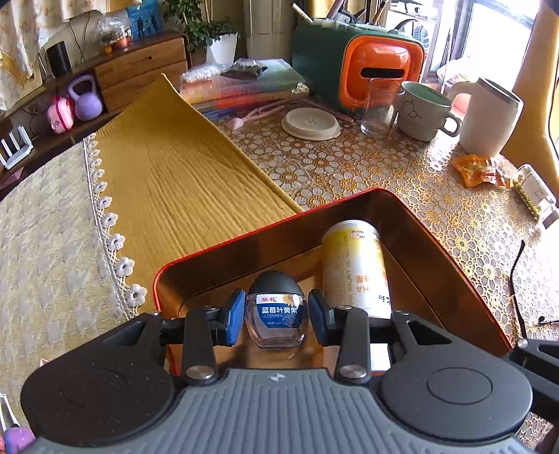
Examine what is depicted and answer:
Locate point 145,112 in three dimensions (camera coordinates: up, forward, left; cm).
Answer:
(19.2, 35.0, 21.0)

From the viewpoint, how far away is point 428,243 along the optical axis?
0.17 m

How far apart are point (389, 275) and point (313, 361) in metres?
0.10

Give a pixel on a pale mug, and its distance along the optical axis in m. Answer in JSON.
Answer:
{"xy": [425, 112], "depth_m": 0.300}

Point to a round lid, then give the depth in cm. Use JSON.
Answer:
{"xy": [311, 122], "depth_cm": 34.6}

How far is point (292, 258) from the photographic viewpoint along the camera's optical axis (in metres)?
0.21

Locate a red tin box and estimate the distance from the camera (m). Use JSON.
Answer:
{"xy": [402, 206], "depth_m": 0.178}

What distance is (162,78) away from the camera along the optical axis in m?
0.35

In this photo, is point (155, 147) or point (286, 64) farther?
point (286, 64)

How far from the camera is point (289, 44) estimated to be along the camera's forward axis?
122.9cm

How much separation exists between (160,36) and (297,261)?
156.0cm

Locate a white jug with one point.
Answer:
(489, 119)

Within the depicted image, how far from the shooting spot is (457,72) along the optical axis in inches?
62.99

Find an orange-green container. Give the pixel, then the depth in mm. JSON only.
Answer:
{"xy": [360, 59], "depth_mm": 292}

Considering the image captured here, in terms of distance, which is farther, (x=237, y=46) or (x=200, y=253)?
(x=237, y=46)

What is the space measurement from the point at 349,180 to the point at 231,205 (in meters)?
0.14

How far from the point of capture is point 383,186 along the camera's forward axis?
0.922 ft

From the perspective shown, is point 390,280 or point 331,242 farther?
point 390,280

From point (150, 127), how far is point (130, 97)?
1124mm

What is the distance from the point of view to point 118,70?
3.160 ft

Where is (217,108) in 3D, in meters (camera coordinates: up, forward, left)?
(0.186, 0.353, 0.088)

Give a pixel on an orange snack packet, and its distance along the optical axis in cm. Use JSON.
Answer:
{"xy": [479, 171], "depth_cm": 28.4}

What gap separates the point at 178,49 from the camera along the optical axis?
3.472ft
